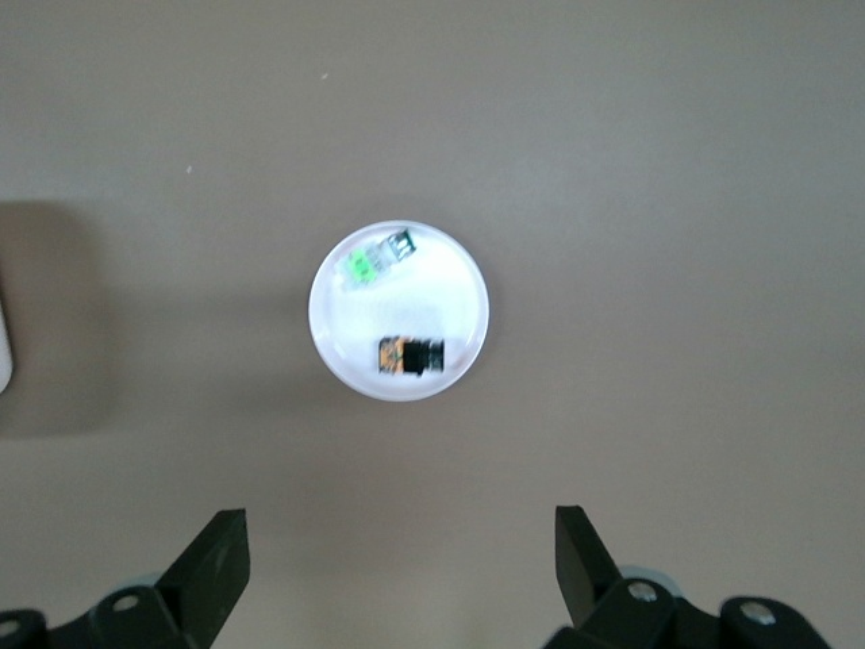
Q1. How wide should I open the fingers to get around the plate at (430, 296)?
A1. 18.5 cm

